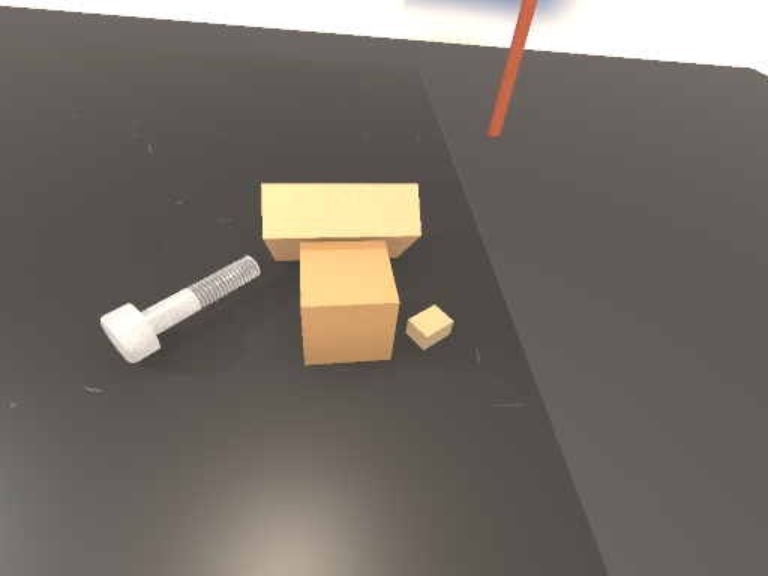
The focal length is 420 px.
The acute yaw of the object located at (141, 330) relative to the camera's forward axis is 35 deg.
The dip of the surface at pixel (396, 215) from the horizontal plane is 41 deg.
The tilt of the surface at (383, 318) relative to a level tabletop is 90 deg.
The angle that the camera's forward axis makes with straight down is 47 deg.
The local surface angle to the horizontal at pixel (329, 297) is 1 deg.
